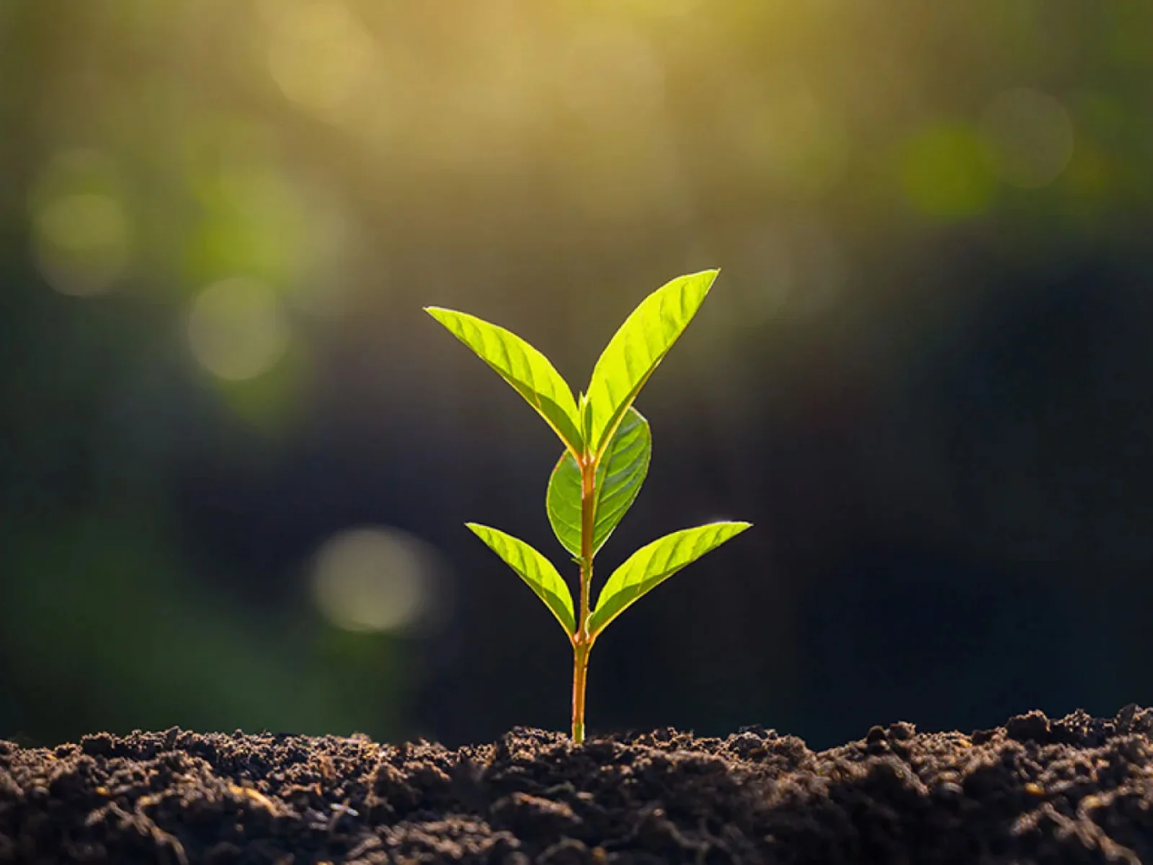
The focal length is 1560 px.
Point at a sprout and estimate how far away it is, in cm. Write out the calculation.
Location: (595, 464)
Edge pixels: (581, 741), (651, 294)
Apparent span = sqrt((651 - 581)^2 + (741 - 294)^2) = 452 px
True span: about 10.0 cm
Distance = focal length * true span / apparent span = 1560 * 10.0 / 452 = 34.5 cm
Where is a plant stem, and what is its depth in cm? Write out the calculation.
Location: (585, 593)
Edge pixels: (578, 743), (589, 459)
Apparent span = sqrt((589 - 578)^2 + (743 - 459)^2) = 284 px
True span: about 6.3 cm
Distance = focal length * true span / apparent span = 1560 * 6.3 / 284 = 34.6 cm
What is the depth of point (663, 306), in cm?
33.0
